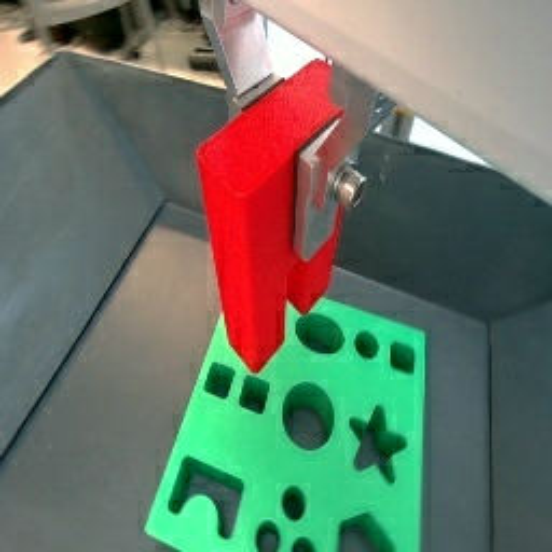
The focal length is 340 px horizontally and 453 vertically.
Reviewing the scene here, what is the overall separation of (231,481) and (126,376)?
0.555ft

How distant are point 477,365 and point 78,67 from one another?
24.36 inches

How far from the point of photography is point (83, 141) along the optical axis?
0.468m

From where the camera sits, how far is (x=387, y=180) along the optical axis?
0.407 m

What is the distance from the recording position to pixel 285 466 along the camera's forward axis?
1.028ft

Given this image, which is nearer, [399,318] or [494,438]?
[494,438]

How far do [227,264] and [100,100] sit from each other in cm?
46.5

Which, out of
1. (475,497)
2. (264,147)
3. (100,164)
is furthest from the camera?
(100,164)

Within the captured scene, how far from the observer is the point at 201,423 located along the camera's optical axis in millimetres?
332

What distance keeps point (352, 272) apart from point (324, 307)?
0.106 metres

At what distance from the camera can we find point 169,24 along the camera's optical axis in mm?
2231

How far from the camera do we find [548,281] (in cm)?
38.6

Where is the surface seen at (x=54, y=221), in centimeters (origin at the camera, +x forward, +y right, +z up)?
(42.8, -27.5, 5.3)

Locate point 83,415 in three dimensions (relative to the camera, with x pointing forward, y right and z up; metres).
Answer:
(0.383, -0.215, -0.120)

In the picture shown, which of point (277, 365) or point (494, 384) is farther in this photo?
point (494, 384)

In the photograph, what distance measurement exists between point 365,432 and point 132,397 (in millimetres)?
269

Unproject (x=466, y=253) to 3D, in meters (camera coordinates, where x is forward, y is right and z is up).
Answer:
(0.409, 0.241, 0.021)

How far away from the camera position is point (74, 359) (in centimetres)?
41.5

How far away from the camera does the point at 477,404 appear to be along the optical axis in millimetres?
391

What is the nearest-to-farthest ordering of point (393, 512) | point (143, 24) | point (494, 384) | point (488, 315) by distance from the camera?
point (393, 512)
point (494, 384)
point (488, 315)
point (143, 24)

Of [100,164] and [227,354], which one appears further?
[100,164]

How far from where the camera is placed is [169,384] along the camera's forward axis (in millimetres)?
401

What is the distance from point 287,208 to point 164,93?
15.62 inches
